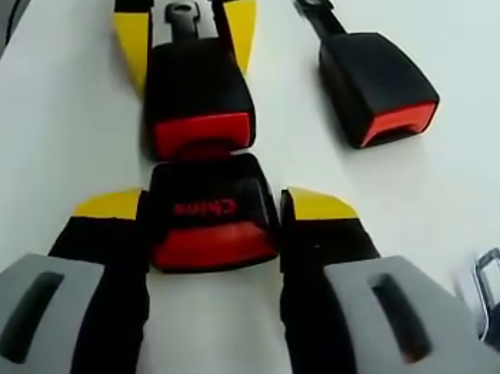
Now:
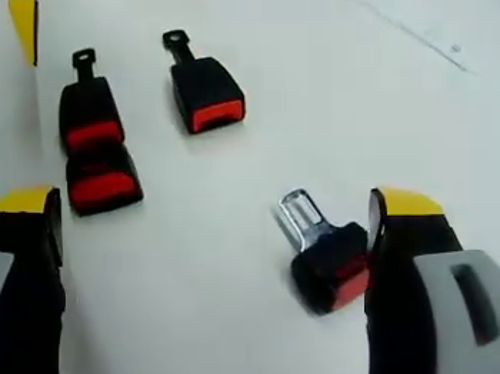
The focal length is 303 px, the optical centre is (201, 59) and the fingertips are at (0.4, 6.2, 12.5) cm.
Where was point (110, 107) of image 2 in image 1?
[236, 91]
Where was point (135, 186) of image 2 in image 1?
[268, 242]
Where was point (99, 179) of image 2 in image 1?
[211, 230]
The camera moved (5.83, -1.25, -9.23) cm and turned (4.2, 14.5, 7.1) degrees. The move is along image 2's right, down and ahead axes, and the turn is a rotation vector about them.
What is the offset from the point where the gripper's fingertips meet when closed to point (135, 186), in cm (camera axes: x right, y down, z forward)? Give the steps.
Match in image 1: (268, 242)
Lens distortion: too large to triangulate
Depth ≈ 18.8 cm
Right of the camera ≈ -4.5 cm
Down from the camera ≈ 8.6 cm
Offset = (right, down, depth) - fingertips = (-4.5, 8.6, 18.8) - (0.4, 6.2, 12.5) = (-4.9, 2.4, 6.3) cm
Would the fingertips close on that exact spot? no
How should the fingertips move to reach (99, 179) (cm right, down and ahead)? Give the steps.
Match in image 1: (211, 230)
Lens distortion: noticeable, but triangulation still works here
Corrected for the turn = (211, 230) rotated by (-4.2, -14.5, -7.1) degrees = (156, 266)
Disparity in y = 266 - 179 = 87 px
Pixels from centre = 266 - 59 = 207 px
Depth = (focal length × move down - pixels from centre × move ahead) / disparity = (303 × (-1.25) - 207 × (-9.23)) / 87 = (-378.75 - (-1910.61)) / 87 = 1531.86 / 87 = 17.6 cm
Right of the camera ≈ -6.6 cm
Down from the camera ≈ 7.7 cm
Offset = (right, down, depth) - fingertips = (-6.6, 7.7, 17.6) - (0.4, 6.2, 12.5) = (-7.0, 1.5, 5.1) cm
Would the fingertips close on that exact spot? no
